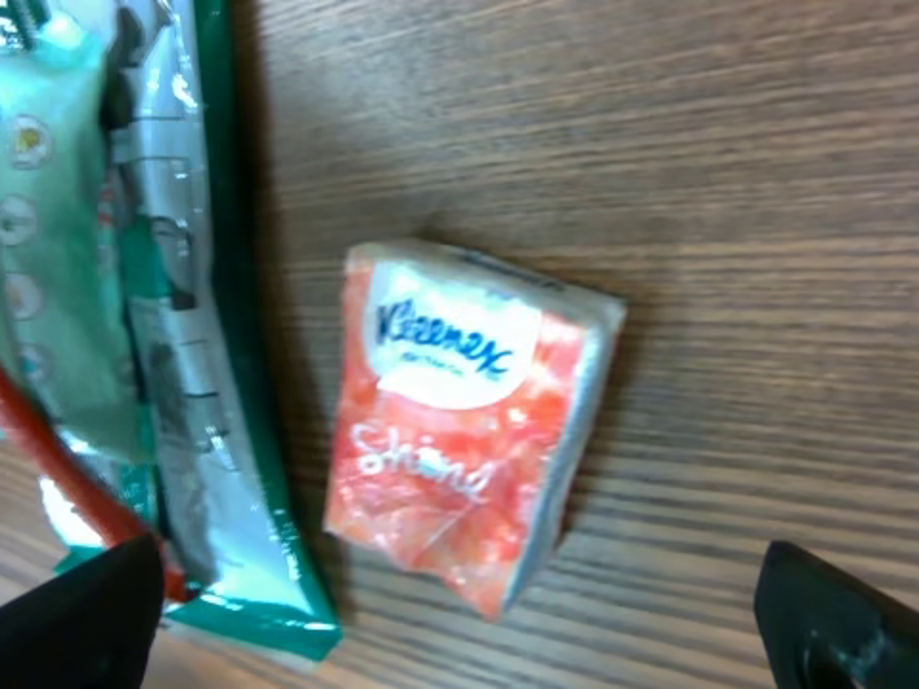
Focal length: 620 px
The Kleenex tissue pack located at (466,444) lies roughly 3 centimetres from the fingertips.
